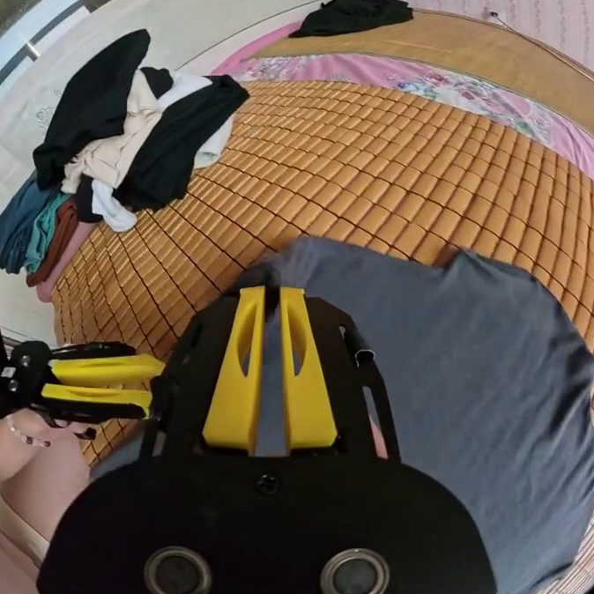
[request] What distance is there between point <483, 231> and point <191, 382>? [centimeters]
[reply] 28.1
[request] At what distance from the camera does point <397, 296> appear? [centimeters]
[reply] 21.4
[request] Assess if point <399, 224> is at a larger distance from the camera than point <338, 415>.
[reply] yep
